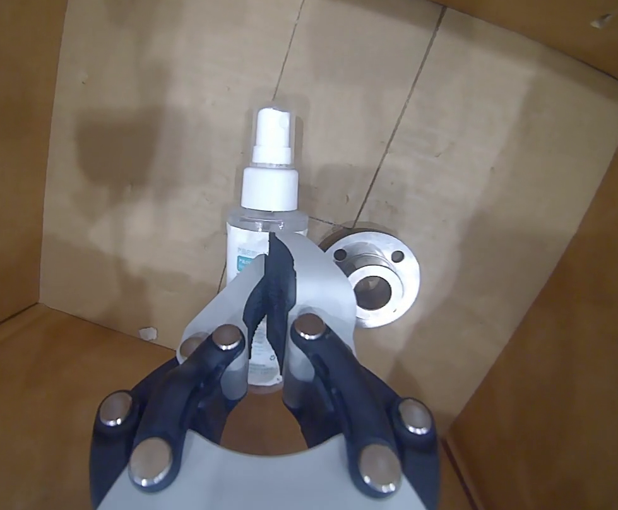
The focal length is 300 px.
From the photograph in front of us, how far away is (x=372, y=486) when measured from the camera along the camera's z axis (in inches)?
2.10

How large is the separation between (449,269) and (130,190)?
0.178 meters

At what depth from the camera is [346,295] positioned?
0.101 m

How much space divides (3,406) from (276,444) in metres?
0.127

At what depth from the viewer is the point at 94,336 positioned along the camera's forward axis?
17.0cm

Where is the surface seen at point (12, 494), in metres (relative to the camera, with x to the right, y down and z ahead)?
(-0.104, 0.085, 0.085)

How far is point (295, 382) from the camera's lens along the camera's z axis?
0.290 feet

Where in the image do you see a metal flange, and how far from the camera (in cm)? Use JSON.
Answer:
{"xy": [377, 276], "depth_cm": 16.0}

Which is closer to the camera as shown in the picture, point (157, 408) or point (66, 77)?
point (157, 408)

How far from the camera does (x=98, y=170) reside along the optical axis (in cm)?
15.2

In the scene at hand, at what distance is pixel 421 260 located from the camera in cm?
16.6

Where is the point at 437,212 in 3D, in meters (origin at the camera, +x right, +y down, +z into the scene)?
(0.063, -0.021, 0.159)

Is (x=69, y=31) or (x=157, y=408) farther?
(x=69, y=31)

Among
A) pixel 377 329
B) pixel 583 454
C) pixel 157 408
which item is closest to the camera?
pixel 157 408

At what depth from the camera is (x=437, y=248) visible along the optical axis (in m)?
0.164

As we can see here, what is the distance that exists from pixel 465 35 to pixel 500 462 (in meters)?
0.205

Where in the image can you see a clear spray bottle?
(271,188)

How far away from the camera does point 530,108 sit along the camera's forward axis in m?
0.145

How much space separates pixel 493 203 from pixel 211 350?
15.0 cm
